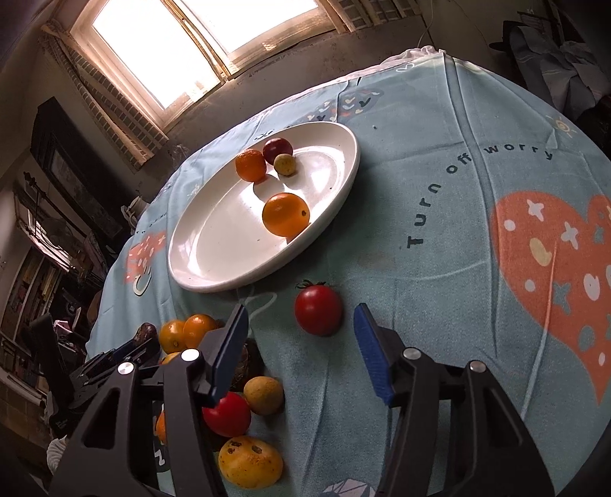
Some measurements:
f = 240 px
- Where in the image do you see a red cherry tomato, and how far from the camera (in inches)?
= x=318, y=310, 5.2 inches
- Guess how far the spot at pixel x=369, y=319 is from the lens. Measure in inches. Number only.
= 3.9
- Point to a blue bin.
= No blue bin in view.
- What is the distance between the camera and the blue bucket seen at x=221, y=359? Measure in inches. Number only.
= Not in this picture.
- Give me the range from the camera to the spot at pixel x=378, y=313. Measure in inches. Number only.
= 5.0
